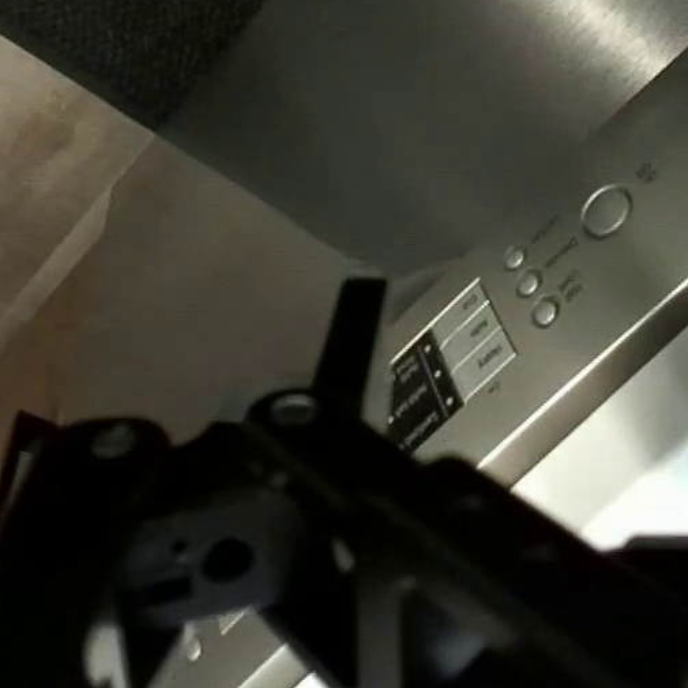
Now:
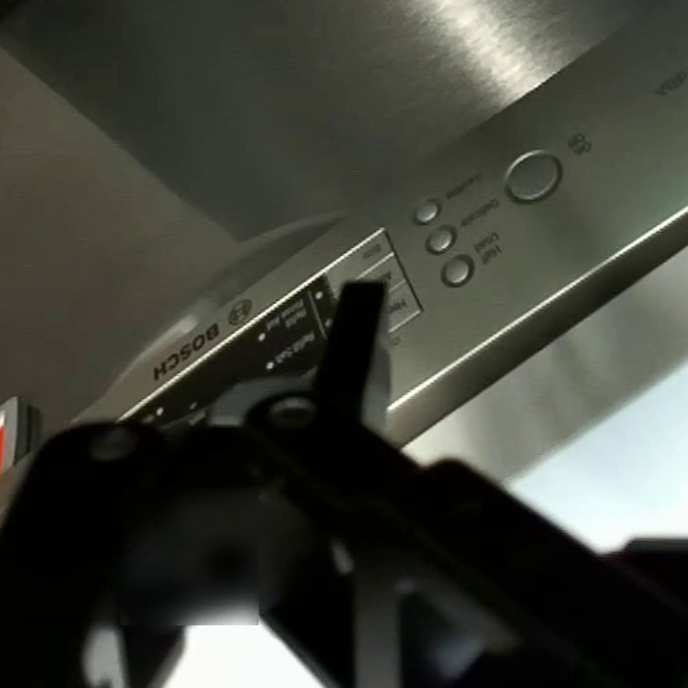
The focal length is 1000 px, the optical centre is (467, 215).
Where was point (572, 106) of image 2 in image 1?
[640, 136]
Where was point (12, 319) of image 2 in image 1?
[187, 397]
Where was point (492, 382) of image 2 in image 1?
[581, 422]
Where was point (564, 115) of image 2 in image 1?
[633, 145]
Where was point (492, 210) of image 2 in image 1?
[571, 250]
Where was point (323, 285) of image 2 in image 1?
[430, 338]
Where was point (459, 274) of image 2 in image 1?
[547, 315]
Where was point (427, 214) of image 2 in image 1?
[515, 260]
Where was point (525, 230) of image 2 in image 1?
[601, 267]
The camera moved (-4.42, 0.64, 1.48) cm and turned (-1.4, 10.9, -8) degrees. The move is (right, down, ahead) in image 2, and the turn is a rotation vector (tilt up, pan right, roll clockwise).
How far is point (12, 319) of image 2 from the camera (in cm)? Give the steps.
Match in image 1: (187, 397)
Lens distortion: small
Corrected for the turn = (187, 397) rotated by (1.4, -10.9, 8) degrees = (-54, 327)
Parallax in x = -54 - 12 = -66 px
Pixels from centre = -54 - 467 = -521 px
Depth = (focal length · move right - pixels from centre · move ahead) / parallax = (1000 · (-4.42) - (-521) · 1.48) / (-66) = (-4420 - (-771.08)) / (-66) = -3648.92 / (-66) = 55.3 cm
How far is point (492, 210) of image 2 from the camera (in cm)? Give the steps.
Match in image 1: (571, 250)
Lens distortion: small
Corrected for the turn = (571, 250) rotated by (1.4, -10.9, 8) degrees = (377, 226)
Parallax in x = 377 - 492 = -115 px
Pixels from centre = 377 - 467 = -90 px
Depth = (focal length · move right - pixels from centre · move ahead) / parallax = (1000 · (-4.42) - (-90) · 1.48) / (-115) = (-4420 - (-133.2)) / (-115) = -4286.8 / (-115) = 37.3 cm
